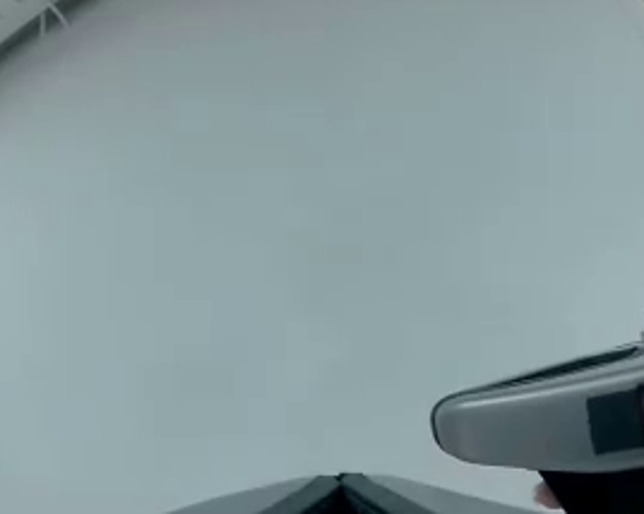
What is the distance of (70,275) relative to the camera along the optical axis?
0.874 m

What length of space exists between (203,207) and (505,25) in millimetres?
845

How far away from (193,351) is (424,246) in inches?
20.70

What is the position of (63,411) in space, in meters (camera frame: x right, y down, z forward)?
(-0.683, 0.395, 0.786)

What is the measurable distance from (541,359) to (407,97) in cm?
60.3

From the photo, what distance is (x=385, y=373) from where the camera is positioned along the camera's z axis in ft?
2.101

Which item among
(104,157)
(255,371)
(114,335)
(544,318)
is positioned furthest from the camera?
(104,157)

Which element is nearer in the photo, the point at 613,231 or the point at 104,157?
the point at 613,231

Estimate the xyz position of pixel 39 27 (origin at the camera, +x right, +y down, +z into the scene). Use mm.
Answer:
(-1225, -1028, 1231)

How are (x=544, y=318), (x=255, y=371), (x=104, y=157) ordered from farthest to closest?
(x=104, y=157), (x=255, y=371), (x=544, y=318)

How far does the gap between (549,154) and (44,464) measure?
1.464 metres

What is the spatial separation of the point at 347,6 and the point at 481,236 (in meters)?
0.695

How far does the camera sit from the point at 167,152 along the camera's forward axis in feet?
2.885

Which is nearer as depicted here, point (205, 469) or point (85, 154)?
point (205, 469)

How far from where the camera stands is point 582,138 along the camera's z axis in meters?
0.653

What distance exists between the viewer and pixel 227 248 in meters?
0.774

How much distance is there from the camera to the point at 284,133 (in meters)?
0.807

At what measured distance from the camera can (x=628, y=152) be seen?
2.044 ft

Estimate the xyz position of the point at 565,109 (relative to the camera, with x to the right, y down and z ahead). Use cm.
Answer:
(52.1, -32.9, 67.4)

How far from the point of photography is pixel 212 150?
2.773ft

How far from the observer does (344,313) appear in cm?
68.4

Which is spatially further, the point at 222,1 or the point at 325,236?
the point at 222,1

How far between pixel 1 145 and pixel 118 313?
3.256 ft
